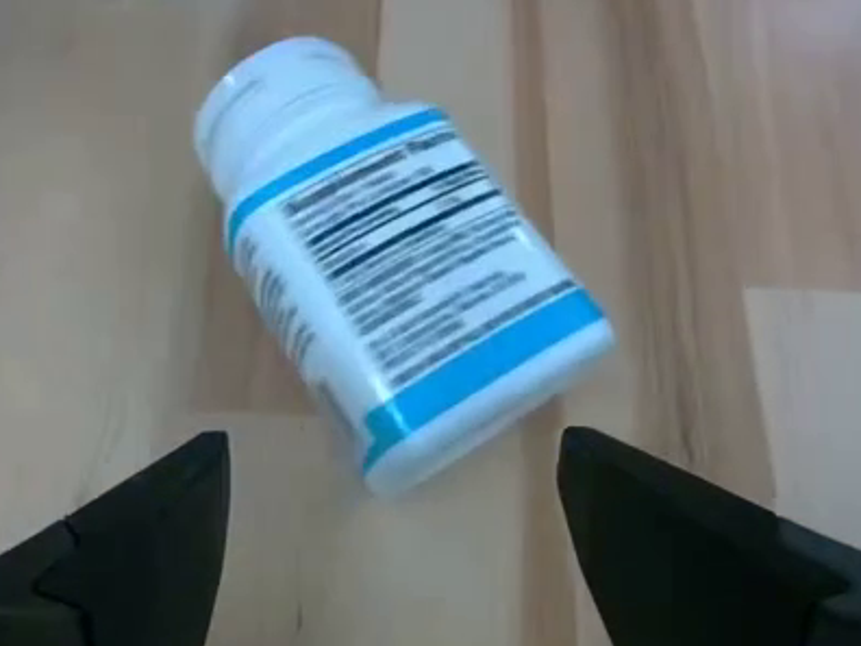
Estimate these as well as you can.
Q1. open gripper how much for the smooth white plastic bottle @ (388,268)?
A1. That'd be about 1.9 inches.

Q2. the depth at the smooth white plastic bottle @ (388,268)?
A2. 4.6 inches or so.

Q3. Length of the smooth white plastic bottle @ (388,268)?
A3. Approximately 3.3 inches.

